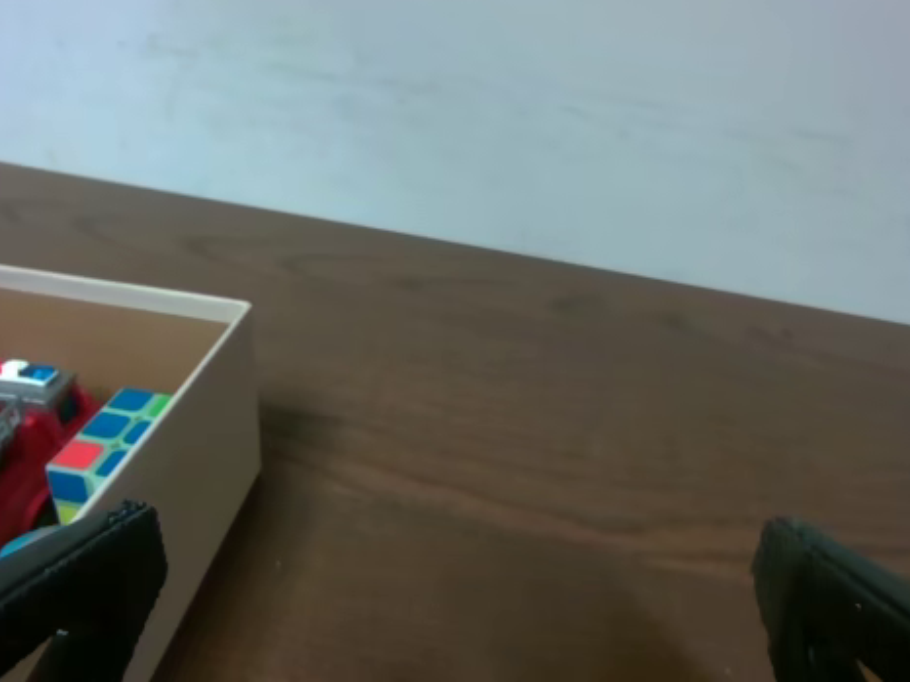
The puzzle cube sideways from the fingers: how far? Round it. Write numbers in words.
Left: six inches.
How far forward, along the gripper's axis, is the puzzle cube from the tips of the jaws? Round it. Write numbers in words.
Six inches.
